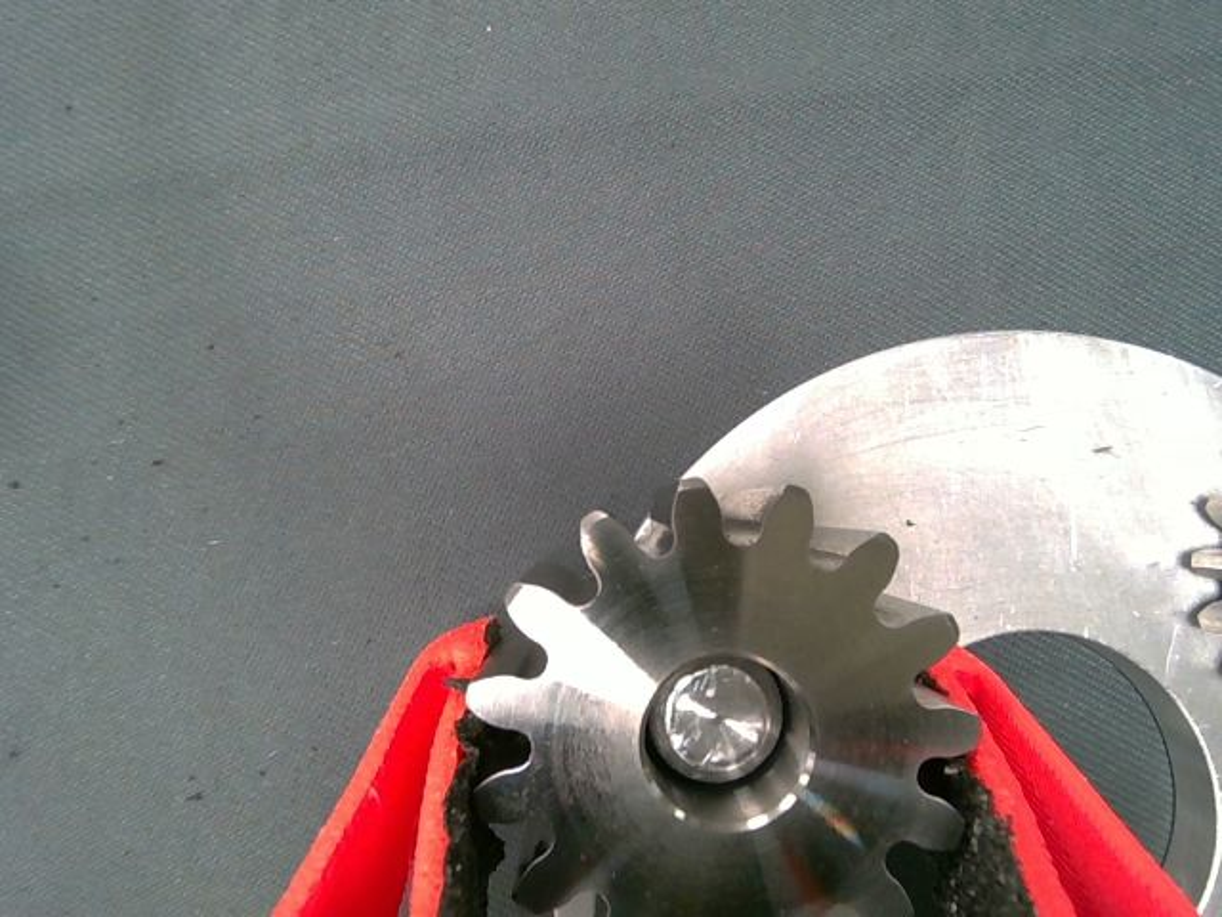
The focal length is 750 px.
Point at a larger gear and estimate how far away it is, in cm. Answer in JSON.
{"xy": [736, 696], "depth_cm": 7.1}
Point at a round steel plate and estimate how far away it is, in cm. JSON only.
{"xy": [993, 495], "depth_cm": 10.9}
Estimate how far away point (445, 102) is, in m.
0.117
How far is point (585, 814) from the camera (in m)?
0.069
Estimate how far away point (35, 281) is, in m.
0.113
